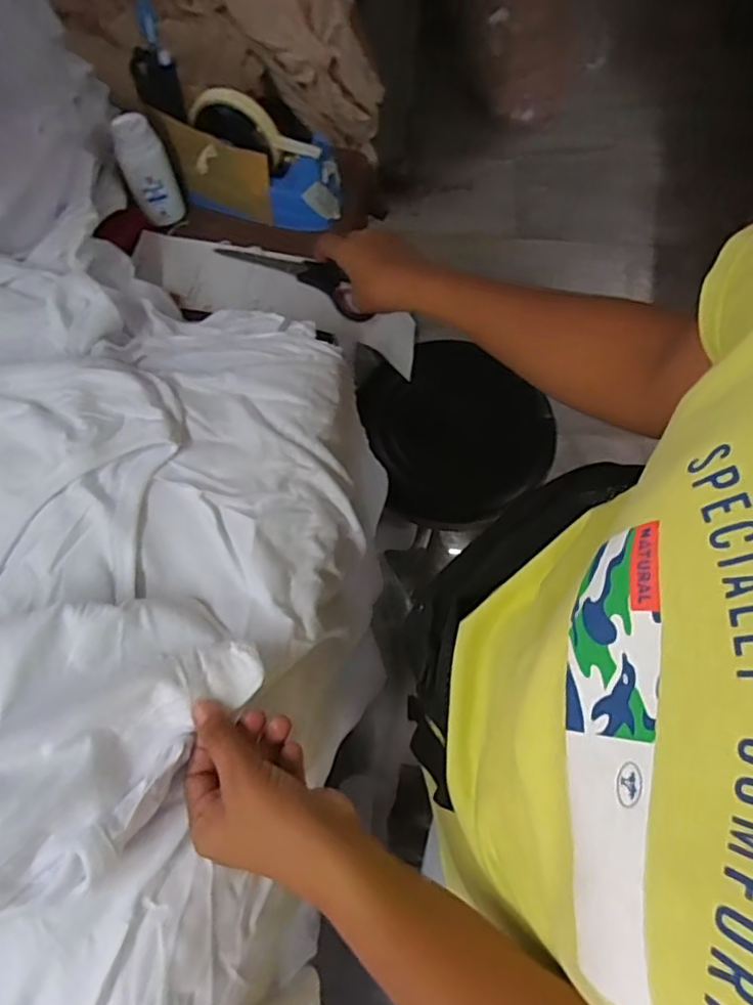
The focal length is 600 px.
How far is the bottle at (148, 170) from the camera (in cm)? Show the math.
Edges: (124, 113), (169, 226)
True size ≈ 11.7 cm
Size in pixels = sqrt((169 - 124)^2 + (226 - 113)^2) = 122 px
Depth = focal length * true size / size in pixels = 600 * 11.7 / 122 = 57.5 cm
